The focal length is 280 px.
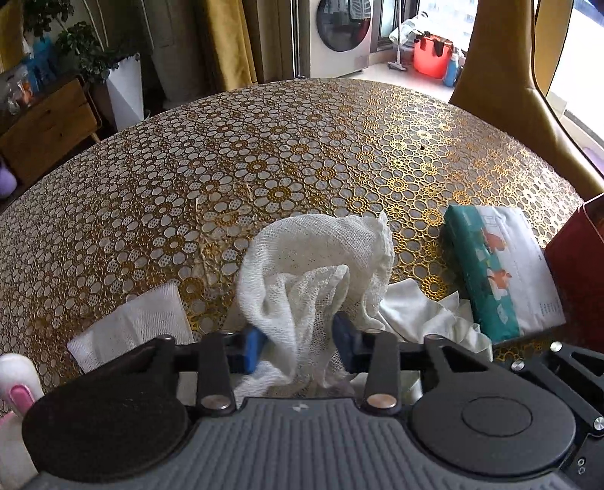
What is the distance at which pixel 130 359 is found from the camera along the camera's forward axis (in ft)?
0.235

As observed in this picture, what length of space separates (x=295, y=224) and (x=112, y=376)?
0.122m

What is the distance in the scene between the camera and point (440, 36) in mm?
1605

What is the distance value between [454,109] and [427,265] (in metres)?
0.304

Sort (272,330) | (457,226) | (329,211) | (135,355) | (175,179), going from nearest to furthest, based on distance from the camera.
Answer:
(135,355), (272,330), (457,226), (329,211), (175,179)

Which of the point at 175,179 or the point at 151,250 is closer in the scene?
the point at 151,250

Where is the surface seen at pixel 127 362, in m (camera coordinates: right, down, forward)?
(-0.054, 0.036, 0.069)

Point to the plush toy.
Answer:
(15, 381)

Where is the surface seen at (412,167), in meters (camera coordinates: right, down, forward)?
(0.112, -0.079, 0.264)

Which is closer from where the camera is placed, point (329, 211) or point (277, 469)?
point (277, 469)

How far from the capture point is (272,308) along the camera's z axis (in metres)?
0.132

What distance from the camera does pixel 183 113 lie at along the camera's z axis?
1.122 feet

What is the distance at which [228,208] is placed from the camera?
23.4cm

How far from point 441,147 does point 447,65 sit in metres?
2.031

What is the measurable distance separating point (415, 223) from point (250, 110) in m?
0.251

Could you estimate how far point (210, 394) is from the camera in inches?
2.34

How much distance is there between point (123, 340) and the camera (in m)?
0.132

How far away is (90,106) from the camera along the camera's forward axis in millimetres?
947
